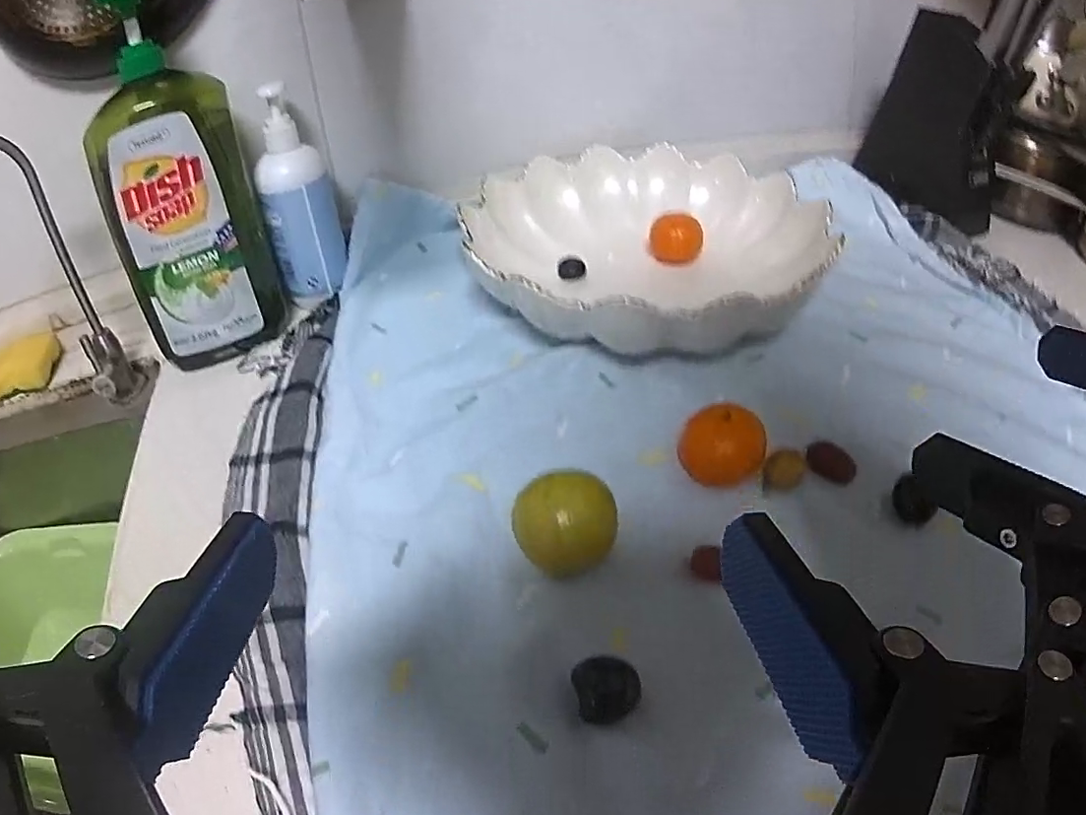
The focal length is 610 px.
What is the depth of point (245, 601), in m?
0.090
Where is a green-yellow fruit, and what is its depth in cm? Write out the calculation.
Location: (562, 515)
Opposite edges: (564, 470), (564, 576)
Apparent span = 576 - 470 = 106 px
Real span ≈ 4.7 cm
Distance = focal length * real span / apparent span = 610 * 4.7 / 106 = 27.0 cm
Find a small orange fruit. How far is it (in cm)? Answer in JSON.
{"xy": [721, 448], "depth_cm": 28.7}
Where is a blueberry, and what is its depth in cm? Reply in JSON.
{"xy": [606, 684], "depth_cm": 20.2}
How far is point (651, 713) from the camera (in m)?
0.207
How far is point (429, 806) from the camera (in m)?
0.182
